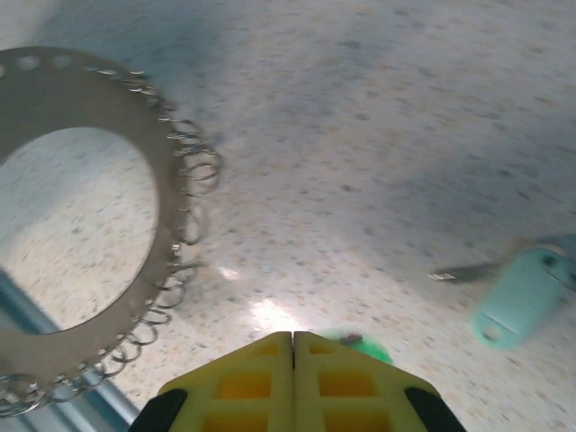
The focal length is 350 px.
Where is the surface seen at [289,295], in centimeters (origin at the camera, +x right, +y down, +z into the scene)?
(0.0, 4.1, 19.0)

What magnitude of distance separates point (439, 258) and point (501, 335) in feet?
0.13

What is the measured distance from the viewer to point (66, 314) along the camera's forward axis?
0.25 m

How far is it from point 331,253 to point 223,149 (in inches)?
3.47

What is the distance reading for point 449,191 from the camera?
16.3cm

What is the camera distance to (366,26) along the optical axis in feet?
0.59

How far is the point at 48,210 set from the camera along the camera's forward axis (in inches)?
10.34

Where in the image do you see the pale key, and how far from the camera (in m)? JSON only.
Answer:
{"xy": [521, 301], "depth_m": 0.148}

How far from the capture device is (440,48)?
16.6cm

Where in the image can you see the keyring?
(91,94)

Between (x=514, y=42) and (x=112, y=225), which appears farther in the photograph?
(x=112, y=225)

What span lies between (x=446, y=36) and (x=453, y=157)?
5.8 cm

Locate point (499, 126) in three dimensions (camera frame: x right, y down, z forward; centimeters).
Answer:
(9.4, -4.2, 15.6)

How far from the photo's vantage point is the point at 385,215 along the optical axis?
17.3cm

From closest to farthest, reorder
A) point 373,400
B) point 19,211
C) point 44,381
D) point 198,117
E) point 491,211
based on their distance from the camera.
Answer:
point 373,400 < point 44,381 < point 491,211 < point 198,117 < point 19,211

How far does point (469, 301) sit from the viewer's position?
0.520 feet

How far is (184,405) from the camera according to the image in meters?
0.06

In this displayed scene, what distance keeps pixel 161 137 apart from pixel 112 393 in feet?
0.59
